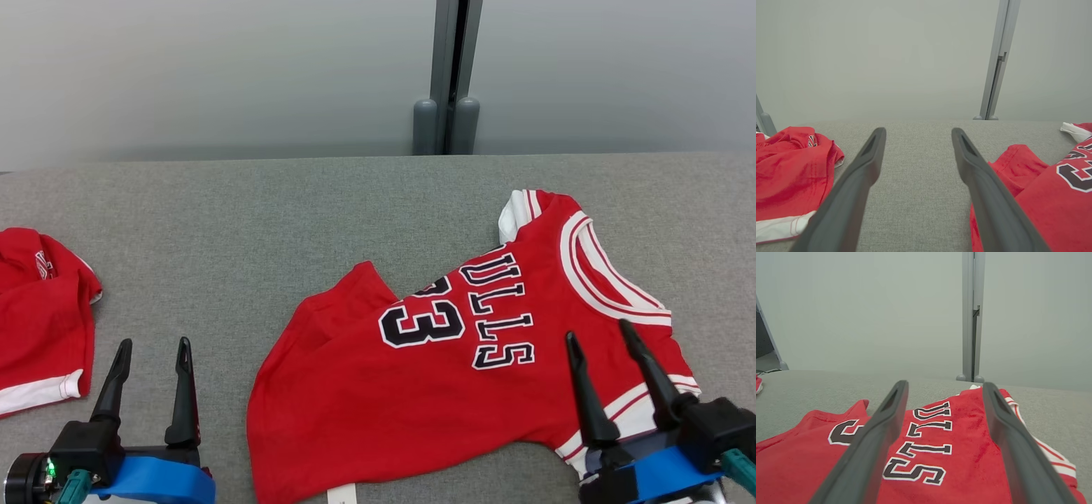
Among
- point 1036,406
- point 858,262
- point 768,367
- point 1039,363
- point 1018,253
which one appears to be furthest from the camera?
point 768,367

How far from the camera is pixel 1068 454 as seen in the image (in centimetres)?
21.9

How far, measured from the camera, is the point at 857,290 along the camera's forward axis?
0.73m

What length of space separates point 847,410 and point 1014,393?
0.31 meters

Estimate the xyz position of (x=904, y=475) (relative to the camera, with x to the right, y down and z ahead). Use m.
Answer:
(-0.020, 0.103, 0.203)

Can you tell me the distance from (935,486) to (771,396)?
43.2cm

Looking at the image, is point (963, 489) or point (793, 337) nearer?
point (963, 489)

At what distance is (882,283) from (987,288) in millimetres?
366

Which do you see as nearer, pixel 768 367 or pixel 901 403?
pixel 901 403

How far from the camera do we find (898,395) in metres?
0.10

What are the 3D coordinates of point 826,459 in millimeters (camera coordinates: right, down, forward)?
(-109, 92, 224)

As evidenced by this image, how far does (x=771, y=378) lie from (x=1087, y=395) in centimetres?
77.6

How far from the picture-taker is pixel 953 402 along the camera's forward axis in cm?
27.0

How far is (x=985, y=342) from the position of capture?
0.64 meters

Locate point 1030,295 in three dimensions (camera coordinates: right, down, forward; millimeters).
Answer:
(318, -248, 527)

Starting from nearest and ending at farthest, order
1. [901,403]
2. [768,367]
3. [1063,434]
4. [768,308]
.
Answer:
[901,403] → [1063,434] → [768,308] → [768,367]

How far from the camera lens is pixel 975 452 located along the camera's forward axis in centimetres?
22.2

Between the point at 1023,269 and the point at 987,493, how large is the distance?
0.58 meters

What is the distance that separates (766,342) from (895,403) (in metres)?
2.45

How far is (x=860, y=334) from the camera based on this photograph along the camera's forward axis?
32.07 inches

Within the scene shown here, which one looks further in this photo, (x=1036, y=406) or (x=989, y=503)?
(x=1036, y=406)

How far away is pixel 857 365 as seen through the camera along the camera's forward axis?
2.942ft

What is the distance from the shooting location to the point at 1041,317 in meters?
0.54
